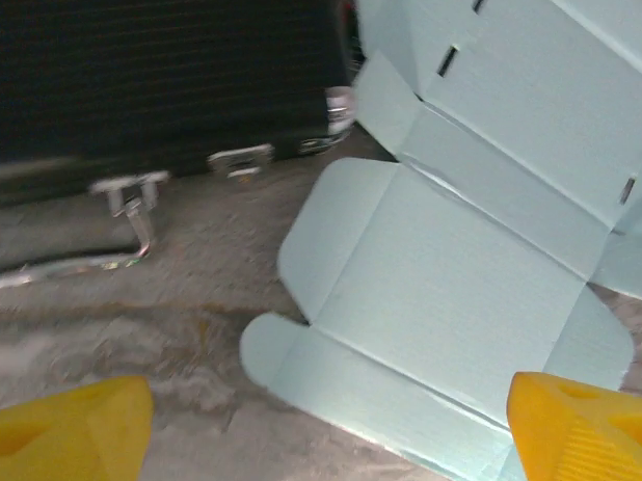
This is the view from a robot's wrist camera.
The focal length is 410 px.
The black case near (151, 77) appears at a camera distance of 6 inches.
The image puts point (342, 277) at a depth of 9 inches.
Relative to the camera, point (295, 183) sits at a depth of 9 inches.
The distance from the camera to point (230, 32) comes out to 6 inches.
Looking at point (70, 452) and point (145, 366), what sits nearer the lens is point (70, 452).
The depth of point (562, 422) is 3 inches.
